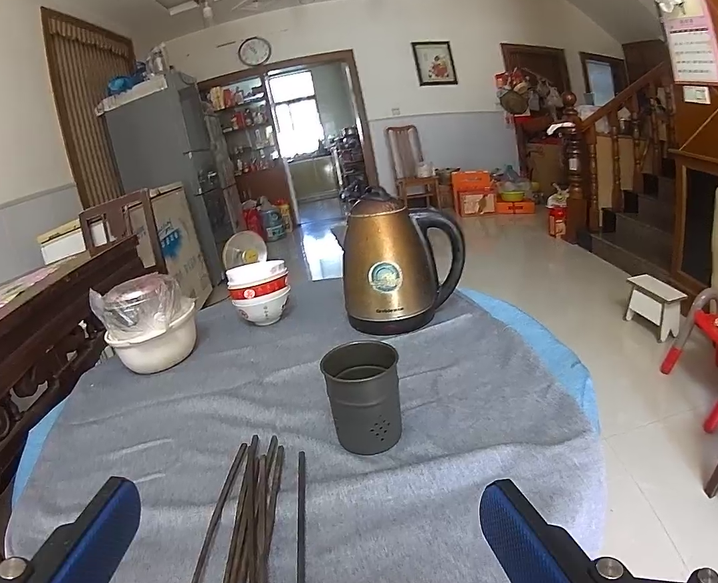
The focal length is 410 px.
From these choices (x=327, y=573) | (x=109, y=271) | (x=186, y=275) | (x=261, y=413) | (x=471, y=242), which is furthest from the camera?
(x=471, y=242)

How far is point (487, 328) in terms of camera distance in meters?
0.627

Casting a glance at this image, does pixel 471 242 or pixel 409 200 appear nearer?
pixel 471 242

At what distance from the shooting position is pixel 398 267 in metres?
0.641

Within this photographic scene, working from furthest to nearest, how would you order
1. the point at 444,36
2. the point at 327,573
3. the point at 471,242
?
the point at 444,36
the point at 471,242
the point at 327,573

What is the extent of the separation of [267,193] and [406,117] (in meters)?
1.847

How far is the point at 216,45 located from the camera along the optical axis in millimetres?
3954

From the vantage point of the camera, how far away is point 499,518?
0.091 m

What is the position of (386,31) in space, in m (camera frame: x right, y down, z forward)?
(0.406, -3.043, 4.094)

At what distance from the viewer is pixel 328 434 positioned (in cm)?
45.5

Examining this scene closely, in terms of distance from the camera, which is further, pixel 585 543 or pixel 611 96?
pixel 611 96

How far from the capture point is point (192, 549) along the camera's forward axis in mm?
307

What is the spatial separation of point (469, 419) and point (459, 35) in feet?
16.563

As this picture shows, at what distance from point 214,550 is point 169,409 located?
0.941 feet

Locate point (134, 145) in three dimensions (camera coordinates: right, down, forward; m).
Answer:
(-1.634, -1.184, 2.655)

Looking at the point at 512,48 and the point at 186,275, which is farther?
the point at 512,48

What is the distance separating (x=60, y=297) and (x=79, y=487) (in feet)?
1.536

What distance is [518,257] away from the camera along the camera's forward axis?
2.832 m

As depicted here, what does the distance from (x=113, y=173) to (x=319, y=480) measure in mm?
3125

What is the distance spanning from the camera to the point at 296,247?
3.893 meters

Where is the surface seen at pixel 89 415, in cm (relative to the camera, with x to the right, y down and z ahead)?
(-43.8, 19.1, 54.5)

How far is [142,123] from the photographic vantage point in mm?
2609

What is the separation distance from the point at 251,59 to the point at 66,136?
8.706 feet
